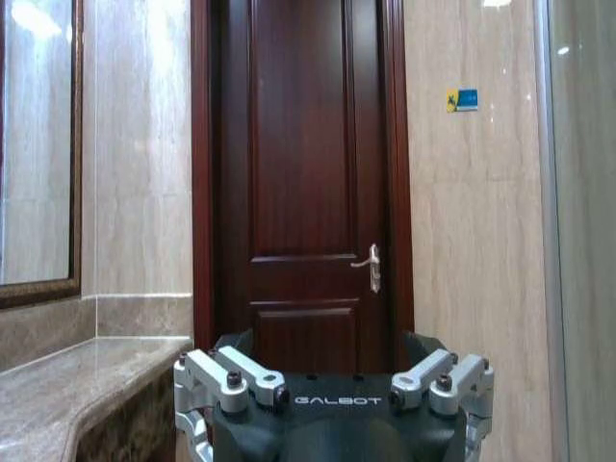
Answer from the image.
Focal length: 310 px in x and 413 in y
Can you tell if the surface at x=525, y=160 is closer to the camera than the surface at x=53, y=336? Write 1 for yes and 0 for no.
0
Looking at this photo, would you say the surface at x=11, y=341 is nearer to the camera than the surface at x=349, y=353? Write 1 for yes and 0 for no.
1
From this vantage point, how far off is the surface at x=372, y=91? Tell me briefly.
Roughly 1.33 m.
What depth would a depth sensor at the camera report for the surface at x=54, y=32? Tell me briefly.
I'd say 1.26 m.
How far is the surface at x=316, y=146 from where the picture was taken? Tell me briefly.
Roughly 1.33 m.
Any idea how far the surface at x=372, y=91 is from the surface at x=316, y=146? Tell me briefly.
Roughly 0.30 m.
